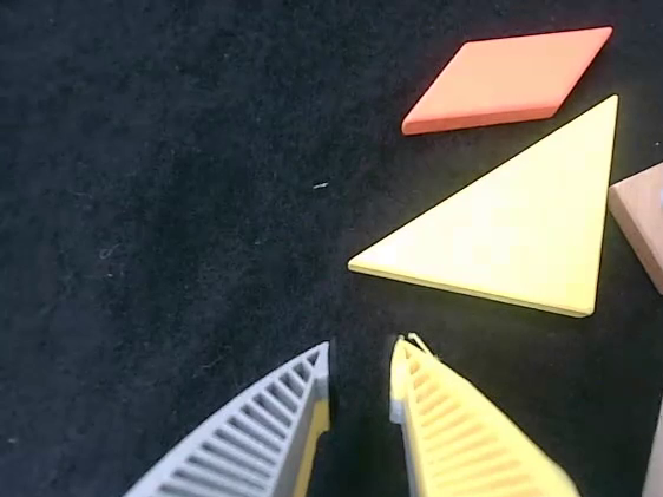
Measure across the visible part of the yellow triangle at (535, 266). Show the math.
Physical size ≈ 4.3 cm
Opposite edges: (480, 178), (565, 314)
Apparent size = sqrt((565 - 480)^2 + (314 - 178)^2) = 160 px
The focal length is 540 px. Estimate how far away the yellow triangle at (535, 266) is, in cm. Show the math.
Depth = focal length * physical size / apparent size = 540 * 4.3 / 160 = 14.5 cm
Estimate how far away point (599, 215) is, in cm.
14.8
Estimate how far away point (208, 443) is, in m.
0.093
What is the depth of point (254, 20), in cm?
16.4
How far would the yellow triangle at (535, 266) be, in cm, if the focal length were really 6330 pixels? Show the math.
Depth = focal length * physical size / apparent size = 6330 * 4.3 / 160 = 170.1 cm
